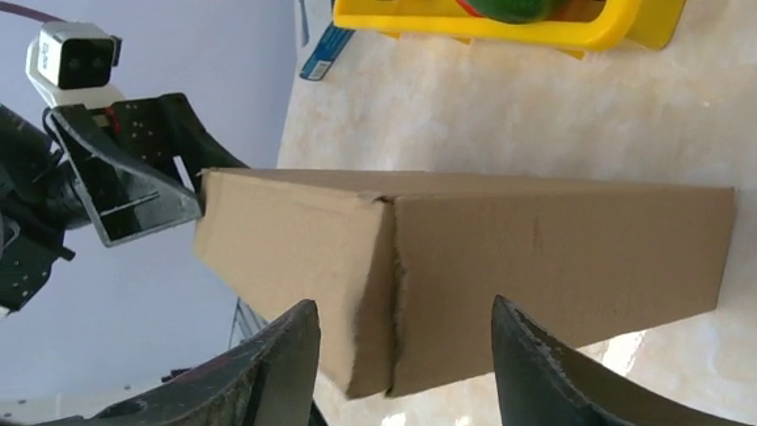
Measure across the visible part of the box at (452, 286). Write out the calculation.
Real span ≈ 24.4 cm
Endpoints: (227, 282), (718, 291)
Span in pixels = √((718 − 227)² + (291 − 282)²) = 491 px
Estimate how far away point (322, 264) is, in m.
0.169
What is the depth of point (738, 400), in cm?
23.6
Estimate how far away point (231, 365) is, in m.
0.094
